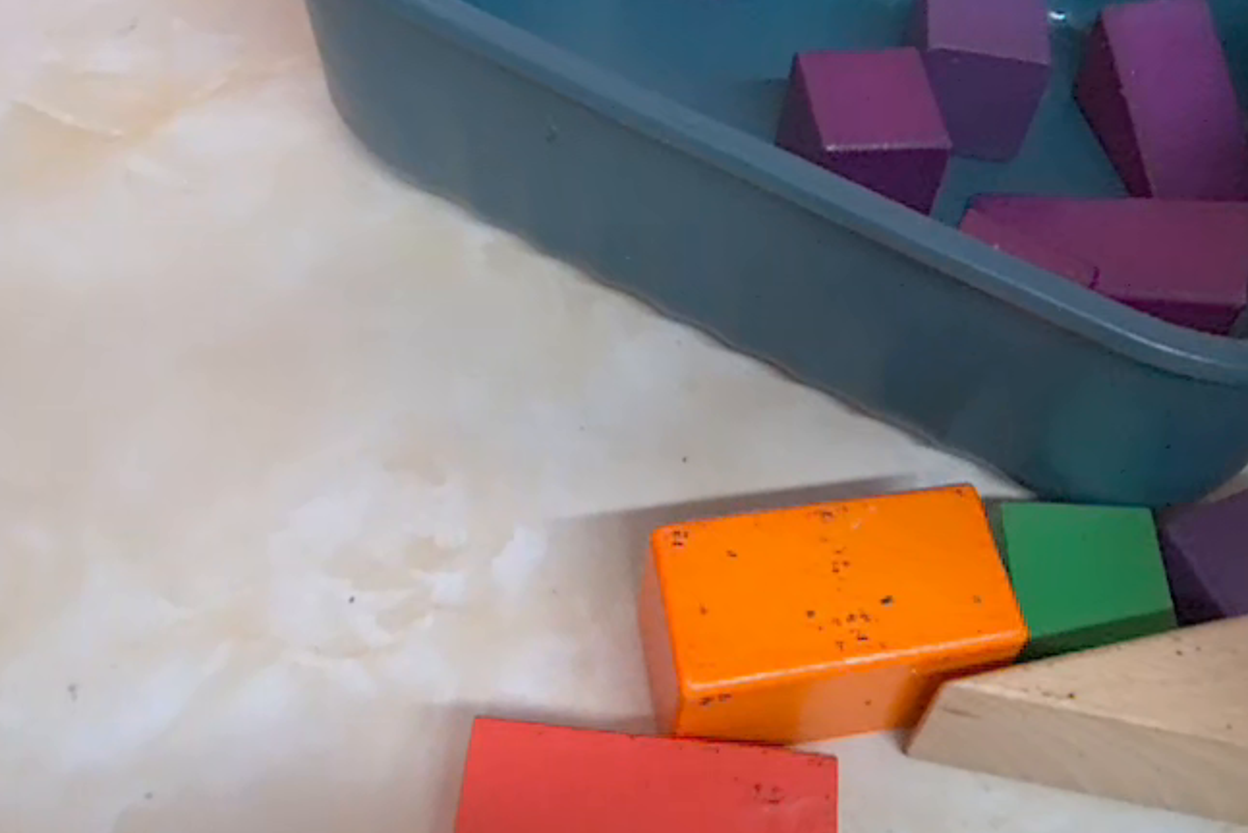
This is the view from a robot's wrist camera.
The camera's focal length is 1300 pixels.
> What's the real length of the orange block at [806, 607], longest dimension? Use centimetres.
6.1 cm
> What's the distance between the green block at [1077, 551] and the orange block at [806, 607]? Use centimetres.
5.8 cm
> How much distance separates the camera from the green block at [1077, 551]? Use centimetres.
23.8 cm
